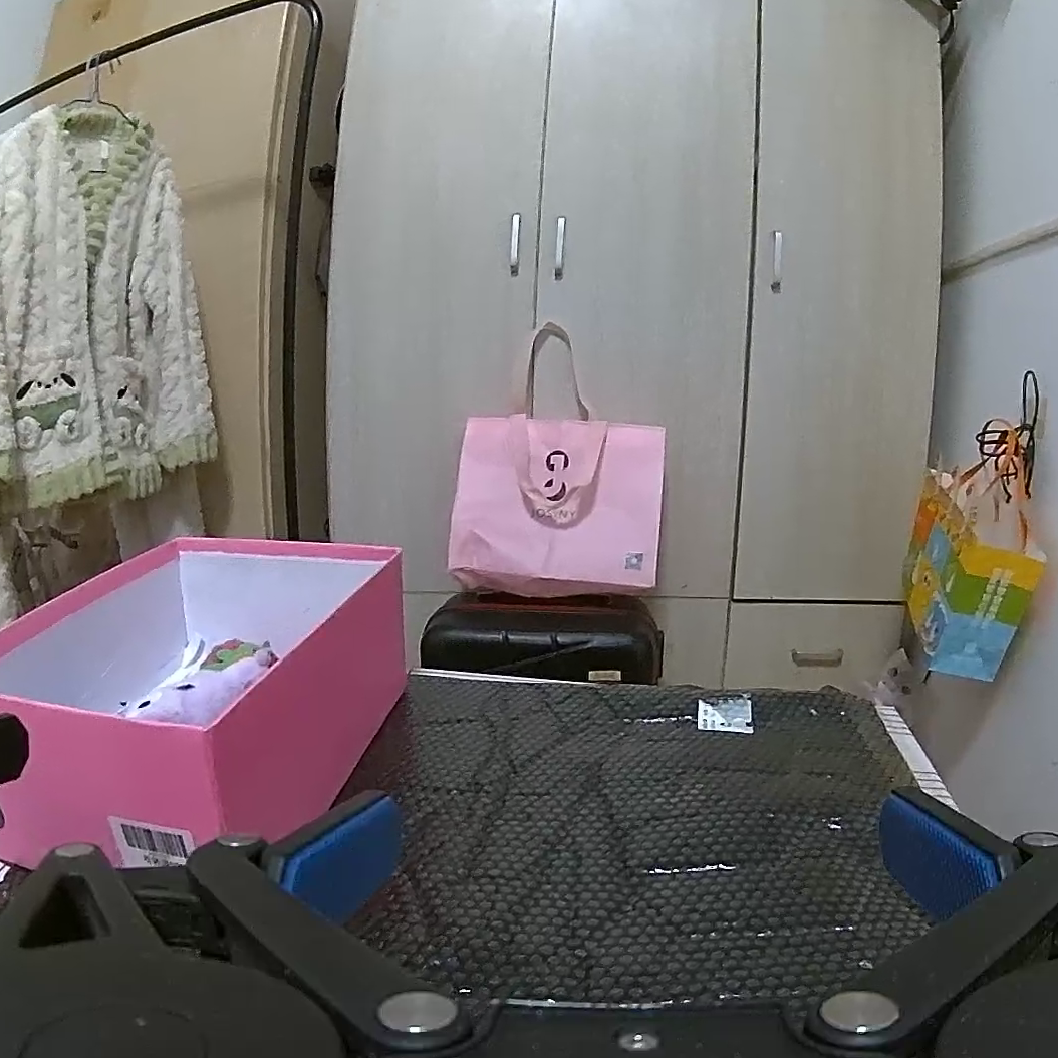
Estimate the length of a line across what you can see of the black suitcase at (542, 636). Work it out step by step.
Real size ≈ 34.3 cm
Opposite edges: (423, 630), (662, 642)
Apparent size = √((662 - 423)² + (642 - 630)²) = 239 px
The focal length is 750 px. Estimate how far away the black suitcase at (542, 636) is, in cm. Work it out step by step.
Depth = focal length × real size / apparent size = 750 × 34.3 / 239 = 107.6 cm
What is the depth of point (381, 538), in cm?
119.8
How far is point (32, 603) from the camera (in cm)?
119.8
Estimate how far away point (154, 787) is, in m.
0.26
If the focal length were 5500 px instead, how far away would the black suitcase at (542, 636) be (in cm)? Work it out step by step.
Depth = focal length × real size / apparent size = 5500 × 34.3 / 239 = 789.3 cm
